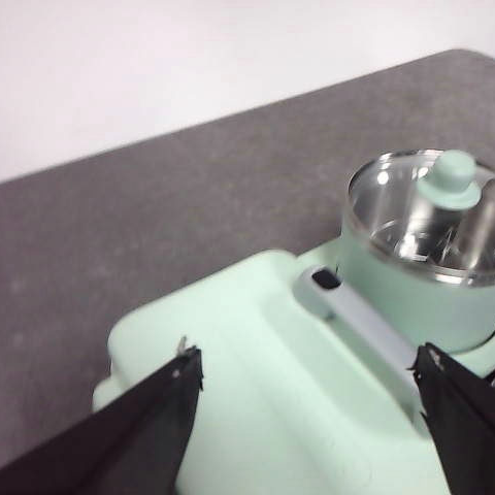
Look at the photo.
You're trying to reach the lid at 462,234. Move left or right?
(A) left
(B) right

(B)

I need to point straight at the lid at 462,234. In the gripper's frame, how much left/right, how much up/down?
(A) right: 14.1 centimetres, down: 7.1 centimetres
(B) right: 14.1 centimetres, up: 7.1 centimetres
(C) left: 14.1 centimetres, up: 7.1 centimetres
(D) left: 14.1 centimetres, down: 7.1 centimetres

(A)

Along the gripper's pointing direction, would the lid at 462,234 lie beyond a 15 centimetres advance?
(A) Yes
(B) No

(A)

